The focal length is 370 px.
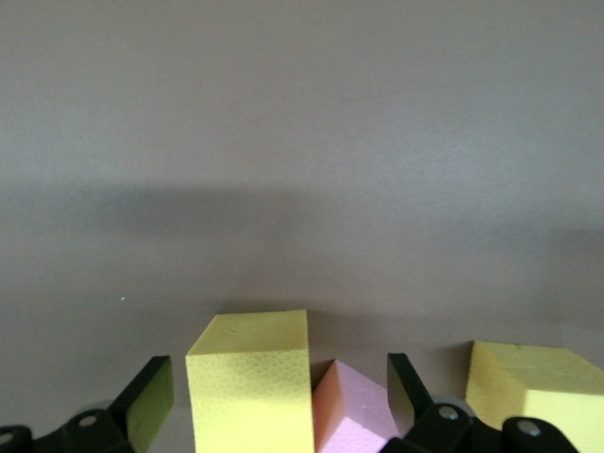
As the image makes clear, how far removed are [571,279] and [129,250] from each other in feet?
0.945

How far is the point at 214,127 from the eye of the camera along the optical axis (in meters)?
0.226

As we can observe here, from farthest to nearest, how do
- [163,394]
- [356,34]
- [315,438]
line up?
[356,34] > [315,438] > [163,394]

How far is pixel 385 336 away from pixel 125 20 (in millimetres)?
257

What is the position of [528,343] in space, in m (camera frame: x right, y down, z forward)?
(0.150, 0.078, 0.242)

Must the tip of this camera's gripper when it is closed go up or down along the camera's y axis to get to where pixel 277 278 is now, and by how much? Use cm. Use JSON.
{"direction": "up", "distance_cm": 2.7}

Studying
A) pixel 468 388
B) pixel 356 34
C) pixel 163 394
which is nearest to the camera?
pixel 163 394

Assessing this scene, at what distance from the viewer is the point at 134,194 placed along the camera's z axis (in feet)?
0.756

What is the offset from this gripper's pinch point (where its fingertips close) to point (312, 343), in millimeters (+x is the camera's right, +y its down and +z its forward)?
(16, 16, 77)

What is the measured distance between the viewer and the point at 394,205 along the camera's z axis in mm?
231

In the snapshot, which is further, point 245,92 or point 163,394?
point 245,92

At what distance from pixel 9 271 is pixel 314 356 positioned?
0.206 meters

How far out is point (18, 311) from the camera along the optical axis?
23.8cm

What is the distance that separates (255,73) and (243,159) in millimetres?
53

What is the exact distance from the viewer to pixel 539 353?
0.231m

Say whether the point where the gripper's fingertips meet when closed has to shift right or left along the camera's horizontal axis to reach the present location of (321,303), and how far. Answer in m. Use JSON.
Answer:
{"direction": "right", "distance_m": 0.022}

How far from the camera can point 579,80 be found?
0.736 feet

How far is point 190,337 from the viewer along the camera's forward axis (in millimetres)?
240

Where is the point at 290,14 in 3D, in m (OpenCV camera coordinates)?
(-0.009, -0.130, 0.220)

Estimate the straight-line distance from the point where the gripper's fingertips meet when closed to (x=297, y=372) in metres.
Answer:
0.020

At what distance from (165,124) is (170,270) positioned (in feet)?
0.303

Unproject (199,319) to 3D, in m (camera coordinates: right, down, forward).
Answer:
(-0.069, 0.060, 0.238)

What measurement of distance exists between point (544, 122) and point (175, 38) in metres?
0.235

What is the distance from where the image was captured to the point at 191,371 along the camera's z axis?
0.588 ft

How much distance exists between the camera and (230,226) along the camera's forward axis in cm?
23.2

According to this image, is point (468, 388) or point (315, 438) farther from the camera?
point (468, 388)

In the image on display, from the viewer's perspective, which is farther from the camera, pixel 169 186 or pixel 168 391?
pixel 169 186
